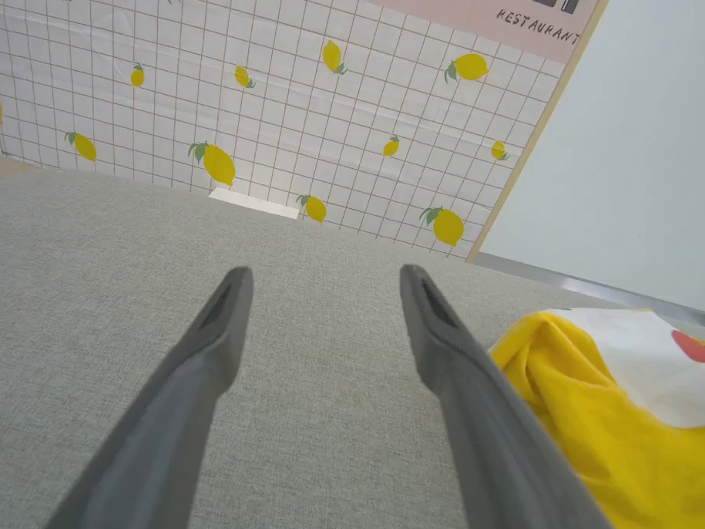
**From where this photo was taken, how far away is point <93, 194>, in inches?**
14in

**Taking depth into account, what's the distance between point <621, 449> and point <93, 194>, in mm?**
446mm

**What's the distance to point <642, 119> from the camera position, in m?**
1.02m

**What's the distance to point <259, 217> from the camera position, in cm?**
41cm

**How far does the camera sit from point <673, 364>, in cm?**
20cm

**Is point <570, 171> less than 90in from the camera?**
yes

